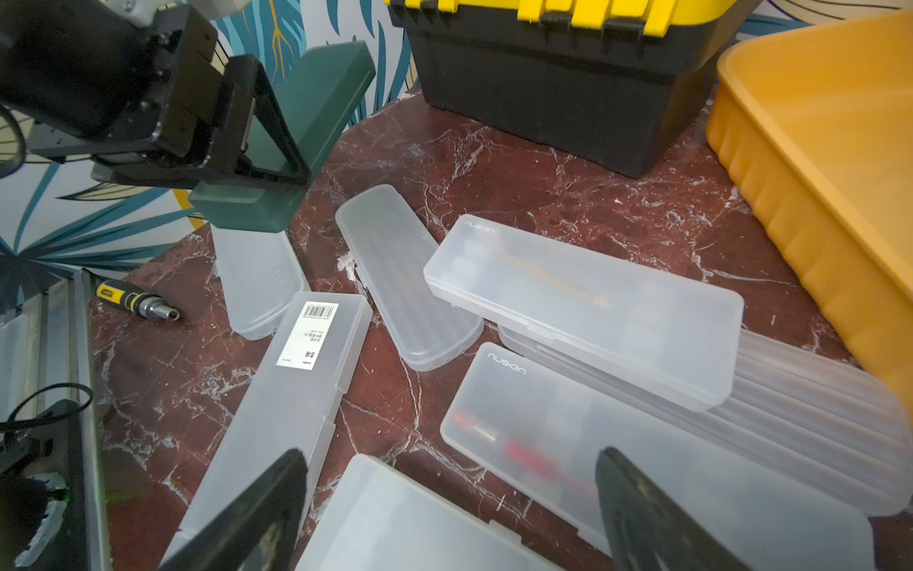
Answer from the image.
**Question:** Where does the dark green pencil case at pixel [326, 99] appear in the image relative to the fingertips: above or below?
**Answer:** Above.

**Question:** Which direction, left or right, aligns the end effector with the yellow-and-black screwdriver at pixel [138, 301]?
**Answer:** left

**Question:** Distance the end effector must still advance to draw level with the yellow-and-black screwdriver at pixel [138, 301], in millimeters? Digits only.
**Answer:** 219

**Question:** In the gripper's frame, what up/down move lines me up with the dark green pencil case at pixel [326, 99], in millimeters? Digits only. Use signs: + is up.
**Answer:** 95

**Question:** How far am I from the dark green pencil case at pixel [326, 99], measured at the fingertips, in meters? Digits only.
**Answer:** 0.264

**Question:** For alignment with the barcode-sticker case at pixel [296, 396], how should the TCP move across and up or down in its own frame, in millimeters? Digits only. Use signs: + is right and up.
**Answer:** (-112, -86)

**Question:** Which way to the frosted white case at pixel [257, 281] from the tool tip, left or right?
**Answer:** left

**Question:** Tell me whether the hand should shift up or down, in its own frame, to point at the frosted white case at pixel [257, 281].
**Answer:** down

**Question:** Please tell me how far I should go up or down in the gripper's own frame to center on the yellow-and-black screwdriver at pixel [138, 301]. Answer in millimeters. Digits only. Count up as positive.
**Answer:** -76

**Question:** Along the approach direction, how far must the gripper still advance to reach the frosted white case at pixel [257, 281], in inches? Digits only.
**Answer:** 8.8

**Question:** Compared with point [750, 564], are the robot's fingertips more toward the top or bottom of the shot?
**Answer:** Top.

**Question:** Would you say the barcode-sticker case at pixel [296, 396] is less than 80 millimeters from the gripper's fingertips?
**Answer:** No.

